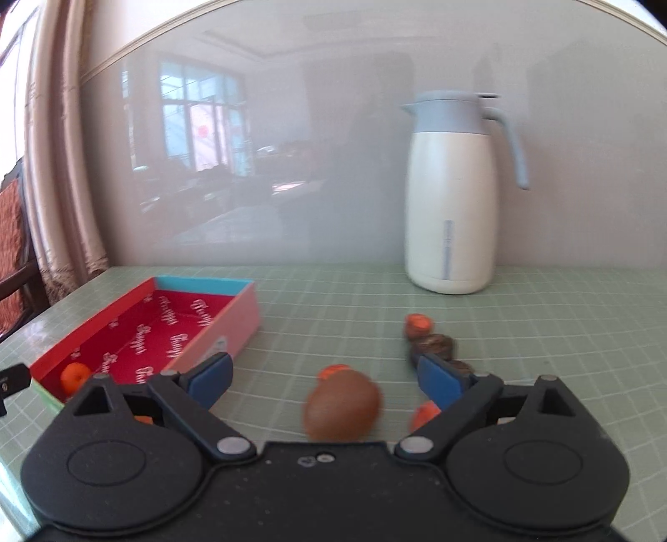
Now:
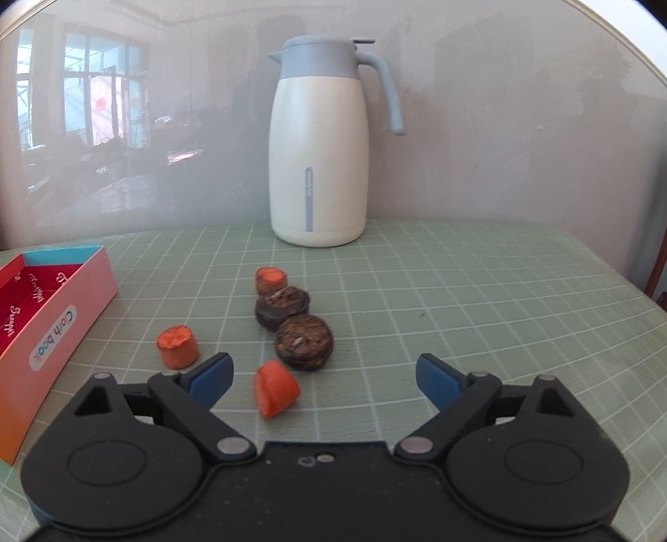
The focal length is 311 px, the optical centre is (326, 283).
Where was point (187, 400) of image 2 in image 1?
on the gripper
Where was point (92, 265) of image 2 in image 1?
[243, 298]
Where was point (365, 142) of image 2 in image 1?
[496, 196]
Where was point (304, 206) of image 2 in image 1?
[443, 256]
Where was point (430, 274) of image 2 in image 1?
[551, 323]
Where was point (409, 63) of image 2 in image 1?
[524, 112]
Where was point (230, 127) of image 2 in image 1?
[364, 172]
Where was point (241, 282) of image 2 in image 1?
[386, 325]
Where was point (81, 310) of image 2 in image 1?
[231, 340]
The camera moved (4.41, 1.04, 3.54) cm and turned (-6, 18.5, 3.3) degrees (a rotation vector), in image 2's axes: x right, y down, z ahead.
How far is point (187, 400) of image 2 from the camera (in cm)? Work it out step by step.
Same point in image 1: it moves with the camera, so can't triangulate
Depth: about 7.2 cm
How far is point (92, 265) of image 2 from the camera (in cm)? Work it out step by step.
Same point in image 1: (243, 298)
Lens distortion: too large to triangulate
Depth: about 23.7 cm
